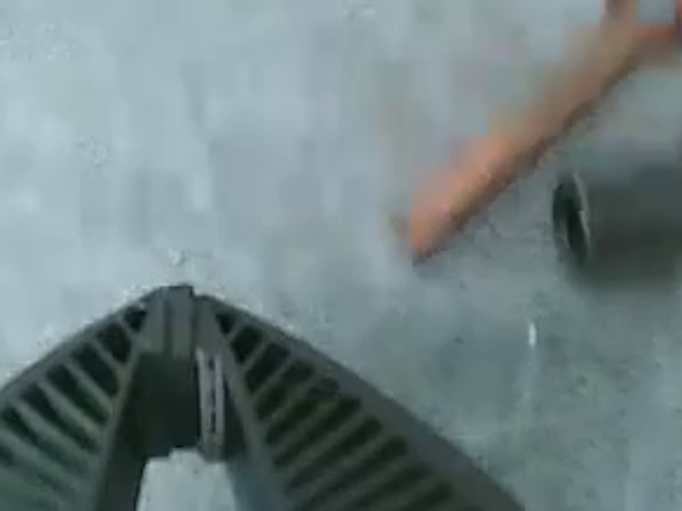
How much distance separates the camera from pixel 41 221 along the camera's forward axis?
0.194 meters

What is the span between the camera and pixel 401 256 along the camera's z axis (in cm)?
19.3

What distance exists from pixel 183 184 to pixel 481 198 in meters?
0.055

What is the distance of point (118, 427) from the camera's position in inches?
4.14

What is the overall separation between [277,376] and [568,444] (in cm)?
8.4

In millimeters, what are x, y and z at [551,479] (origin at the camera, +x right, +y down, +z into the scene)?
(34, 36, 180)

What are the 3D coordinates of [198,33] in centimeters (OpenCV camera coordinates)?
(-2.9, -4.5, 21.0)

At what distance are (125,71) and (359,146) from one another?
0.050m

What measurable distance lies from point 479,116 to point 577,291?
3.8cm

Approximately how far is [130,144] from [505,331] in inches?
3.06

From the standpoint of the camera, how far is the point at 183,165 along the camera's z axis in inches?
7.84

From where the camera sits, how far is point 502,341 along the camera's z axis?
0.618 feet

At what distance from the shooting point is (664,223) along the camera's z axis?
7.13 inches

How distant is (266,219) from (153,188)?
2.2 cm

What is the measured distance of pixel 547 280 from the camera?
0.193 metres

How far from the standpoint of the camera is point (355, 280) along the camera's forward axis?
192 mm

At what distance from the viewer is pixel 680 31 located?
205 millimetres

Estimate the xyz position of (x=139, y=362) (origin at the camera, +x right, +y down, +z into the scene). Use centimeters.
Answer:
(-2.2, 1.2, 11.5)
